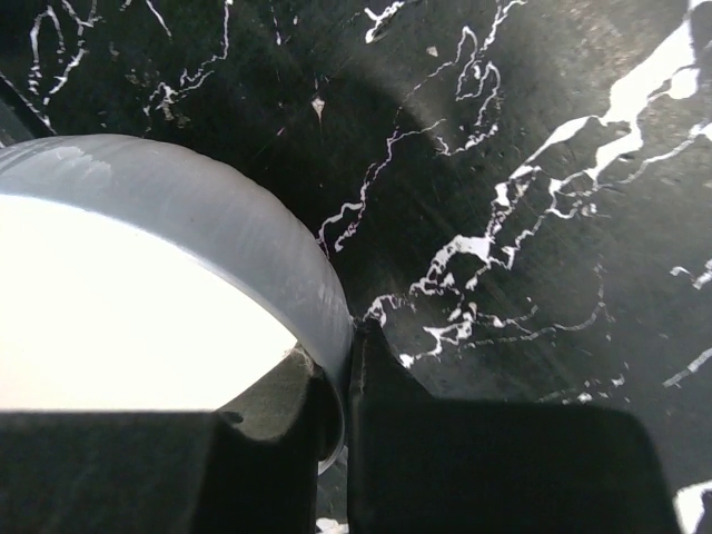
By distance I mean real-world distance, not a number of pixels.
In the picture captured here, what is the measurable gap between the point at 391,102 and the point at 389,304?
7.5 cm

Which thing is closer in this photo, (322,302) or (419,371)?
(322,302)

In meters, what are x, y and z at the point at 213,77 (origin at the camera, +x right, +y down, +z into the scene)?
(-0.052, -0.069, 0.178)

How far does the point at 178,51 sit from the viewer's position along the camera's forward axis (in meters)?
0.178

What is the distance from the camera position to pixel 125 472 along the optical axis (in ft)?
0.100

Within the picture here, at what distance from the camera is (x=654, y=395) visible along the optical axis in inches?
6.74

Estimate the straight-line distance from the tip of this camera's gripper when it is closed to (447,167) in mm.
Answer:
65

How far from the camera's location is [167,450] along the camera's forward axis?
0.104ft

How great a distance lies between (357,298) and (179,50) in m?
0.113

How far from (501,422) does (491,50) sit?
14.2cm

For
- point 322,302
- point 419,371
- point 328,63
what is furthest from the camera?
point 419,371

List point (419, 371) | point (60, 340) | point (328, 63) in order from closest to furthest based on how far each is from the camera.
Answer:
1. point (60, 340)
2. point (328, 63)
3. point (419, 371)

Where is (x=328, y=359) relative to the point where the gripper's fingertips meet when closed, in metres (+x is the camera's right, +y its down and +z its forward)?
(-0.002, 0.001, -0.045)

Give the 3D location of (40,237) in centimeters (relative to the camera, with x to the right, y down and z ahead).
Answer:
(-8.8, -0.8, 13.7)

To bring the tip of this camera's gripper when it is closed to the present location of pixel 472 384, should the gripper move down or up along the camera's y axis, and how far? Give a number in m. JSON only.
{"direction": "down", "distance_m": 0.028}

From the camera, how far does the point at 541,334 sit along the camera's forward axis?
17.6 centimetres

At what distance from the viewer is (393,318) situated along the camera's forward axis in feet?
0.629

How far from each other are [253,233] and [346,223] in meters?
0.088

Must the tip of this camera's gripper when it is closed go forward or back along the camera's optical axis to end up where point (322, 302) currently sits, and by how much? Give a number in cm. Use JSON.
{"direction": "back", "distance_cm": 4.5}

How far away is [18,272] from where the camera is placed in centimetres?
13.6

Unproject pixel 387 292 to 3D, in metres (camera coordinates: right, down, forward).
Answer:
(0.013, 0.010, 0.188)

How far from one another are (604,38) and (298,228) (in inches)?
4.16

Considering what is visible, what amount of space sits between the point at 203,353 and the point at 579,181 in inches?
5.05

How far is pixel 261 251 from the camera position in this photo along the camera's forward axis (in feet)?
0.312

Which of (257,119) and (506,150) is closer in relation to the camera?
(506,150)

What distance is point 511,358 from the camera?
183 millimetres
